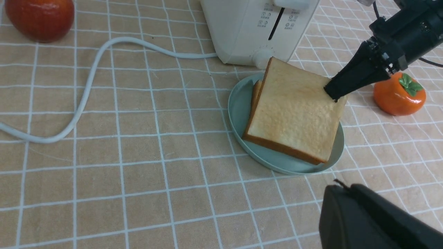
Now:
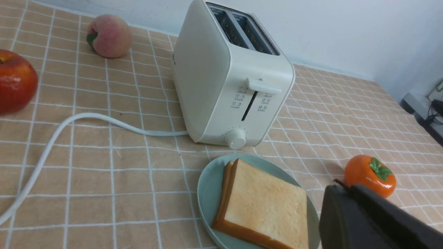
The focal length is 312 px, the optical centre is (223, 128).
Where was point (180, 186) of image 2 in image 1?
[212, 103]
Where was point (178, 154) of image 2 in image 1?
[209, 75]
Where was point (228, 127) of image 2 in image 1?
[255, 47]
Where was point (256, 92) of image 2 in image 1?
[282, 8]
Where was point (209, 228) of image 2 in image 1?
[240, 139]
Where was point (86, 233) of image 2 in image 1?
[135, 142]
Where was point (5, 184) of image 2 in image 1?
[63, 102]
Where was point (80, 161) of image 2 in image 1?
[122, 82]
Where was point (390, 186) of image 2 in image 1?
[419, 101]
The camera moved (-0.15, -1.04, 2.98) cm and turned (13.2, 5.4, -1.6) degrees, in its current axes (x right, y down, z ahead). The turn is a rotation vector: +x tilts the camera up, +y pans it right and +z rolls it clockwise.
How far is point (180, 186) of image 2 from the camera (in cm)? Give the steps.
Match in image 1: (212, 103)
Lens distortion: small
Corrected for the turn = (212, 103) rotated by (-13.2, -5.4, 1.6) degrees = (182, 175)
Shift in y = 175 − 186 = -11 px
Pixels from centre = 175 − 128 = 47 px
Depth = (focal length × move down − pixels from centre × move ahead) / shift = (312 × (-1.04) − 47 × 2.98) / (-11) = (-324.48 − 140.06) / (-11) = -464.54 / (-11) = 42.2 cm
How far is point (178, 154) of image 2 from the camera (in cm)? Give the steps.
Match in image 1: (209, 75)
Lens distortion: small
Corrected for the turn = (209, 75) rotated by (-13.2, -5.4, 1.6) degrees = (180, 147)
Shift in y = 147 − 154 = -7 px, too small to triangulate
Depth by eye ≈ 46.6 cm
